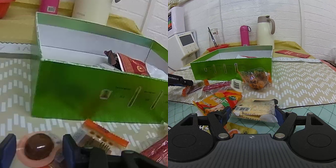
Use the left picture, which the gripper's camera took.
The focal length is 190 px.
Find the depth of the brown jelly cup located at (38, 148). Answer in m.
0.148 m.

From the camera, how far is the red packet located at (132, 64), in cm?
31.2 cm.

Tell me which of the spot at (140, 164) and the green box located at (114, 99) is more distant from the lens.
The green box located at (114, 99).

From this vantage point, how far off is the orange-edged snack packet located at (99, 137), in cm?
18.7 cm.

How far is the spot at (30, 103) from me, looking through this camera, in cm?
20.3 cm.

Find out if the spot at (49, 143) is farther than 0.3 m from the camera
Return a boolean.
False

